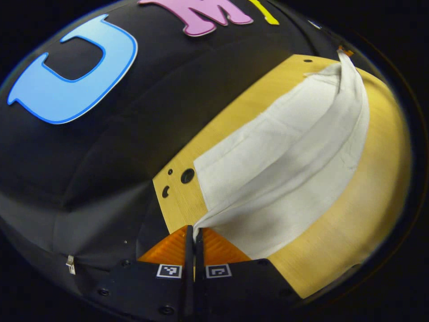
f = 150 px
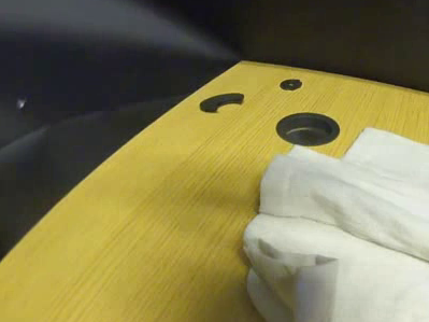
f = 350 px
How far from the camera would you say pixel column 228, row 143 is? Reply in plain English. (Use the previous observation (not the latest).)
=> Pixel column 228, row 143 has a depth from the camera of 42.0 cm.
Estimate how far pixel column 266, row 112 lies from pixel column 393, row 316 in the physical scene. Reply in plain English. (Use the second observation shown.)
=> Going straight from pixel column 393, row 316 to pixel column 266, row 112 covers 23.5 cm.
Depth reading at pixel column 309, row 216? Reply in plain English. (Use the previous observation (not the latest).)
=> Relative to the camera, pixel column 309, row 216 sits at a depth of 20.8 cm.
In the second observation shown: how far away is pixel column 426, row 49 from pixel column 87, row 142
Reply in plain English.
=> From pixel column 87, row 142 to pixel column 426, row 49 it is 42.5 cm.
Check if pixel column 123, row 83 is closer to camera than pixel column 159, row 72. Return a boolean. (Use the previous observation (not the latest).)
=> True
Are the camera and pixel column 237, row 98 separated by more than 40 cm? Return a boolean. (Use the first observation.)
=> True
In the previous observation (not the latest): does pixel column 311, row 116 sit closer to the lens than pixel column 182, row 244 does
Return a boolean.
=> False
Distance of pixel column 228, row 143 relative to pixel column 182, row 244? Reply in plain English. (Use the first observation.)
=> Between pixel column 182, row 244 and pixel column 228, row 143, the distance is 35.9 cm.
